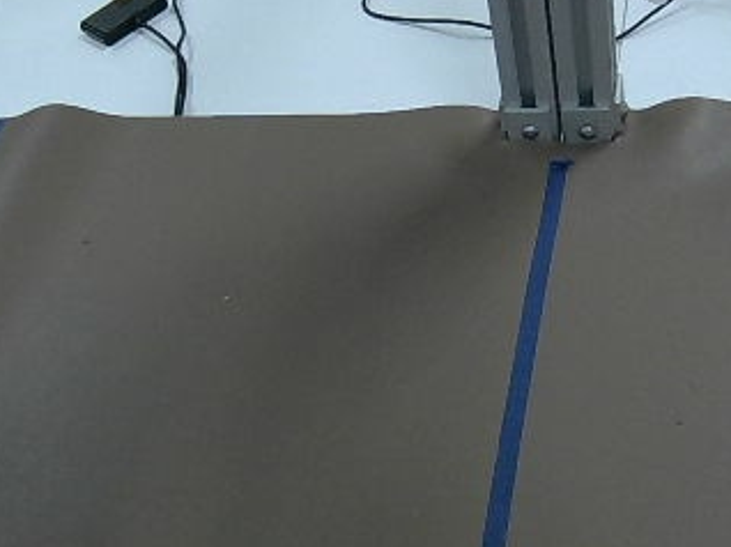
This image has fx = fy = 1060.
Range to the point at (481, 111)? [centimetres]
63.9 centimetres.
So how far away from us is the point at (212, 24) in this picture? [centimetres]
Somewhere near 98.3 centimetres.
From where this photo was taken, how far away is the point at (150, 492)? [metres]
Roughly 0.511 metres from the viewpoint.
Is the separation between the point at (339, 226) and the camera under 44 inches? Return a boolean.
true
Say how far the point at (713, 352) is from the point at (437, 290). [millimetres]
Somewhere around 143 millimetres.
